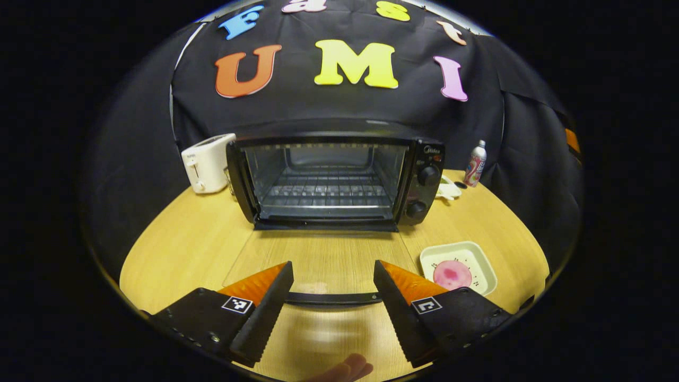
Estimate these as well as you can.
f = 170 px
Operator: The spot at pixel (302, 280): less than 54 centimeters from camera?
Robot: Yes
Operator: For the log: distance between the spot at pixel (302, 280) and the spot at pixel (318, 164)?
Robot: About 350 millimeters apart.
